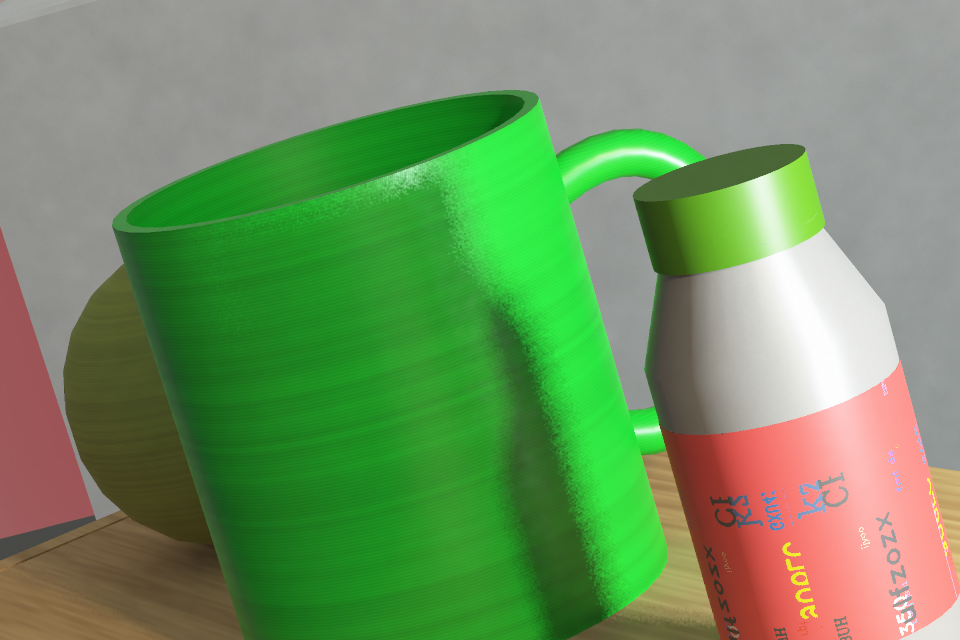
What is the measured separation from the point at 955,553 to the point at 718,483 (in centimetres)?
9.9

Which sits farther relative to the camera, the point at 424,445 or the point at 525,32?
the point at 525,32

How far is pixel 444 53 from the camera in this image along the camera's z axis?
1.939m

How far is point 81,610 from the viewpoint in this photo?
28.94 inches

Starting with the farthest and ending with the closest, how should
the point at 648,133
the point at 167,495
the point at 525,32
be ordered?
the point at 525,32
the point at 167,495
the point at 648,133

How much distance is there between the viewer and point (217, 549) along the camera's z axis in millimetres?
638

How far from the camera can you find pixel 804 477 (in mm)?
509

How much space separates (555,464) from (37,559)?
0.226 m

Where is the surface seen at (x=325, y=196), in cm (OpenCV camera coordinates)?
(-2.9, -2.3, 58.8)

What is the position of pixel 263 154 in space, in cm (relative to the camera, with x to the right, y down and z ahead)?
(-4.7, -3.6, 67.2)

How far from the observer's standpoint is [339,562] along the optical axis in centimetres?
60.7

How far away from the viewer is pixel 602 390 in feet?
2.052

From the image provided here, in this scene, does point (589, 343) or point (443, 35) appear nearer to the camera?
point (589, 343)

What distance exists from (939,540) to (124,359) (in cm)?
25.1

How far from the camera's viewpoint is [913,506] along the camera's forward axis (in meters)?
0.518

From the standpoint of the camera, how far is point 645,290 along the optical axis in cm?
196.4

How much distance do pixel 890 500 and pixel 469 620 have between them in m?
0.120
